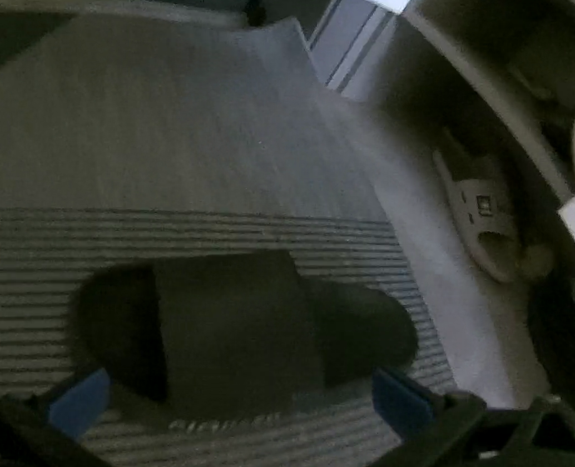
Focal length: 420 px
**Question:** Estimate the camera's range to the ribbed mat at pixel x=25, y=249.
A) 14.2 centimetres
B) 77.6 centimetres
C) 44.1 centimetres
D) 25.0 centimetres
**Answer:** D)

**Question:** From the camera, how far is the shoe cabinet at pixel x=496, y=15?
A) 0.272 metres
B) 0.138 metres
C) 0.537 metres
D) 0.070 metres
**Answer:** C)

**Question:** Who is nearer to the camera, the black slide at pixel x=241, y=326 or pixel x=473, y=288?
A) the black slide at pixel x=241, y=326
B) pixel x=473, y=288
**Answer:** A)

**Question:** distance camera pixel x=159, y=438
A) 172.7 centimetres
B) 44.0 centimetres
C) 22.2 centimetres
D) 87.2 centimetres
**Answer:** C)

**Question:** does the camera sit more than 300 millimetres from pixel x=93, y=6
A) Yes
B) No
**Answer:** A)

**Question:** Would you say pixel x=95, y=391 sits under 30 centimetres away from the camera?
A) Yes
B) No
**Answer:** A)

